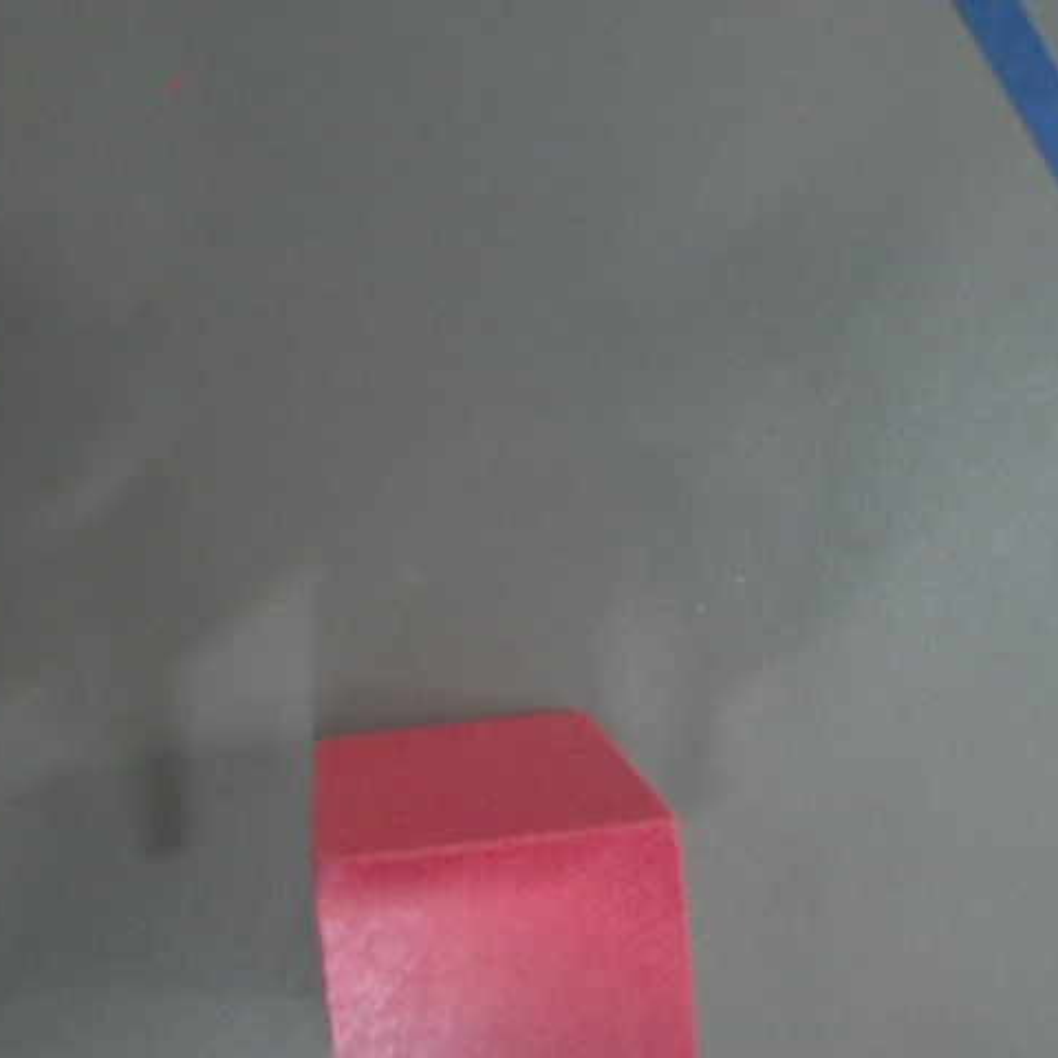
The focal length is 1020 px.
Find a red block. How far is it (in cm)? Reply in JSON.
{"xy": [503, 902], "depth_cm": 13.5}
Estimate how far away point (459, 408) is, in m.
0.18
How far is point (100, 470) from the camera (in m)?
0.18
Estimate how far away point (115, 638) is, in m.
0.18
